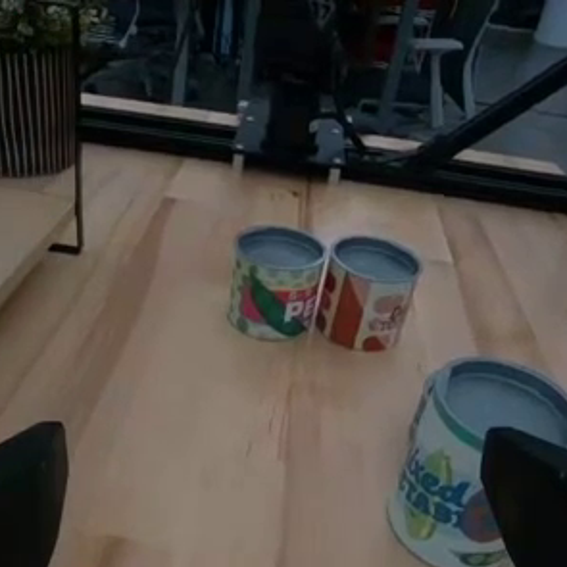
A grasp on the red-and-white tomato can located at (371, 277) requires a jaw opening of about 6 centimetres.
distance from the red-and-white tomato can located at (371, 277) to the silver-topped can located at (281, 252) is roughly 7 centimetres
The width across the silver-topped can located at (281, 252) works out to 6 centimetres.
